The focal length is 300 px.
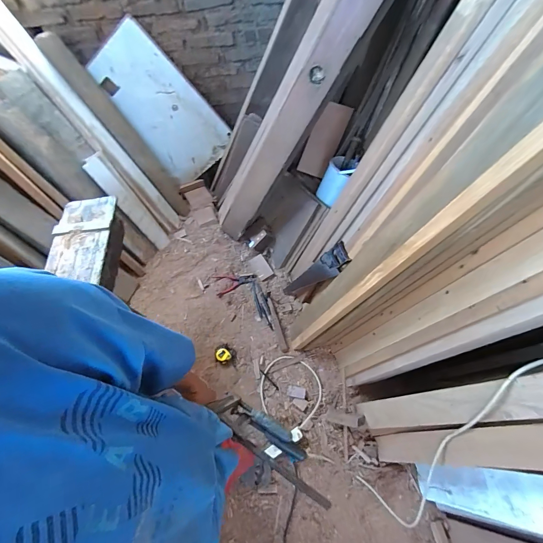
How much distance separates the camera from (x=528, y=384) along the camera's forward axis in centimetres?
69.5

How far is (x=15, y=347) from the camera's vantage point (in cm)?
15.9

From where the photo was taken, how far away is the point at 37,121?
113.3 cm

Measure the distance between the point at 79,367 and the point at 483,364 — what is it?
112.9 cm

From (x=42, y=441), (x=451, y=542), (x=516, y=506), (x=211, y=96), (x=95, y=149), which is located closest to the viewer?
(x=42, y=441)

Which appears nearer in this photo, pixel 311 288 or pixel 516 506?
pixel 516 506

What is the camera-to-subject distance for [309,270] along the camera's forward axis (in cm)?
130.0

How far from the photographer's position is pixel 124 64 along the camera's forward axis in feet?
3.95

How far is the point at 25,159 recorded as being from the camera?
1.13 m

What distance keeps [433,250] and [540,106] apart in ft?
1.04

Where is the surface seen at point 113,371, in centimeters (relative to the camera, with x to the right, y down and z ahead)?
(-11.6, 7.4, 22.3)

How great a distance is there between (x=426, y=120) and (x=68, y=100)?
1277 mm

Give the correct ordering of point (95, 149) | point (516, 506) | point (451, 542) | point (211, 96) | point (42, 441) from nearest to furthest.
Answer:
1. point (42, 441)
2. point (516, 506)
3. point (451, 542)
4. point (95, 149)
5. point (211, 96)

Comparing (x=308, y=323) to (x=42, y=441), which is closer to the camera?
(x=42, y=441)

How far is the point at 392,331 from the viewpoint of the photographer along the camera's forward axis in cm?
98.6

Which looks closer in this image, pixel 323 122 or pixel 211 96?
pixel 323 122

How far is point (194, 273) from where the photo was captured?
1506 mm

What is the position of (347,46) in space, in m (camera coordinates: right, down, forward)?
(0.236, -0.701, 0.943)

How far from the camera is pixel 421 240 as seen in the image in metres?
0.68

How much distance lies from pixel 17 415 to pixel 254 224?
146.3 cm

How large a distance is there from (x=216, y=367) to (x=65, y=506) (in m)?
1.20

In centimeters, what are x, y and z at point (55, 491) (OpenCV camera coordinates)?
(-12.6, 12.7, 17.6)

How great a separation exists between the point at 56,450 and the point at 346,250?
1032mm
